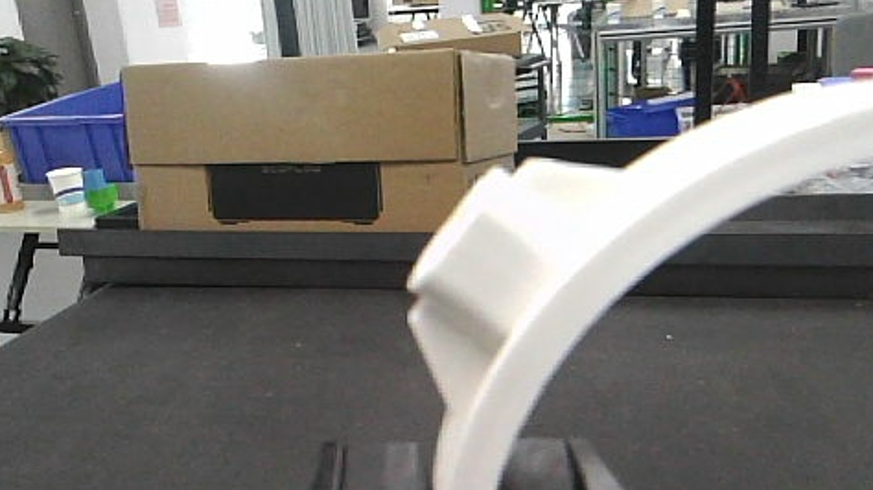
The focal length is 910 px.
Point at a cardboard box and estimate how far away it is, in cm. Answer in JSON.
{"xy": [349, 142], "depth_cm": 110.1}
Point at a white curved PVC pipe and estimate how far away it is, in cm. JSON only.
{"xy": [549, 240], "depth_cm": 8.6}
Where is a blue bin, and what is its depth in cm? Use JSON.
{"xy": [74, 129], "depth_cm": 182.5}
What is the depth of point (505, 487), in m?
0.097
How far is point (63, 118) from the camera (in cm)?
183.7
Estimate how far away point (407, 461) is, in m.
0.102
